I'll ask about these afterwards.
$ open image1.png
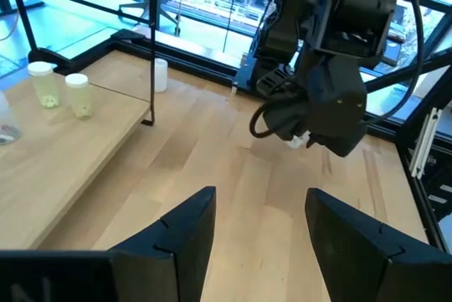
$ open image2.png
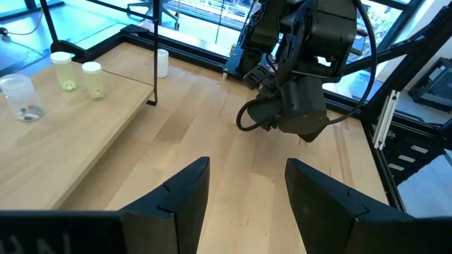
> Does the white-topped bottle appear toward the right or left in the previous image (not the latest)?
left
